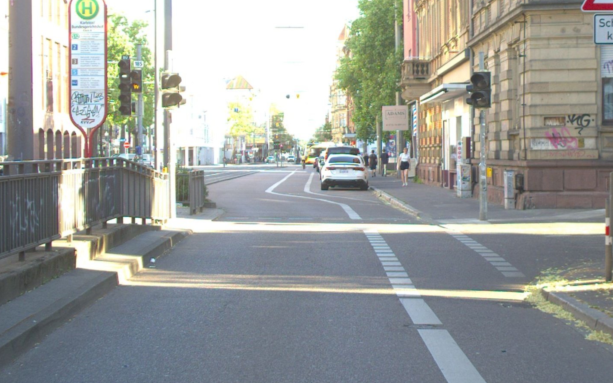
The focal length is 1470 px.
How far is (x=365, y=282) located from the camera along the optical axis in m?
17.1

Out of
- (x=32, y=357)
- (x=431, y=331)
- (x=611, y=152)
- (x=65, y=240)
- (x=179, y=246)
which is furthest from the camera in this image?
(x=611, y=152)

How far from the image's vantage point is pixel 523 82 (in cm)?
3788

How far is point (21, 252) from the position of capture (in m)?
13.6

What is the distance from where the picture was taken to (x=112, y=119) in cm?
2101

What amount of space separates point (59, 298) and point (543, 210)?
2154 centimetres

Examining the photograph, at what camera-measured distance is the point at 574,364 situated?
419 inches

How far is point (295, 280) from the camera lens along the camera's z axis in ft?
57.2

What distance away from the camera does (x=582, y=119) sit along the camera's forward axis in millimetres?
33838

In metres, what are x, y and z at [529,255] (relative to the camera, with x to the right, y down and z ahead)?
(3.18, 0.90, 21.00)

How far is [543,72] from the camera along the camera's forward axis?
34033 millimetres

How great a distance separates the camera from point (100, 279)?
15617 millimetres

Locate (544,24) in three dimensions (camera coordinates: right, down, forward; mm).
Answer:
(5520, -3847, 34044)

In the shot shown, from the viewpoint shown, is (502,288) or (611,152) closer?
(502,288)

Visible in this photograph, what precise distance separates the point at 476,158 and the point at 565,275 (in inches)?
1108

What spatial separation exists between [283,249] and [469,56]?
100ft

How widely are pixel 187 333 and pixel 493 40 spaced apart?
31.2 meters

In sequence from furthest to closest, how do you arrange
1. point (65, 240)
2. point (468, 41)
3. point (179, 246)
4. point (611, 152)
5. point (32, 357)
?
point (468, 41) > point (611, 152) > point (179, 246) > point (65, 240) > point (32, 357)

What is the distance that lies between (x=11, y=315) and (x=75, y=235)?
4.60m

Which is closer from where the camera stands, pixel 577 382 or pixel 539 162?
pixel 577 382

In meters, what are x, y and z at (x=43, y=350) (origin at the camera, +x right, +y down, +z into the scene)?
(-1.99, 1.19, 11.26)

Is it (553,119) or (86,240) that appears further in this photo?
(553,119)

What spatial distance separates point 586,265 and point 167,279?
569 centimetres
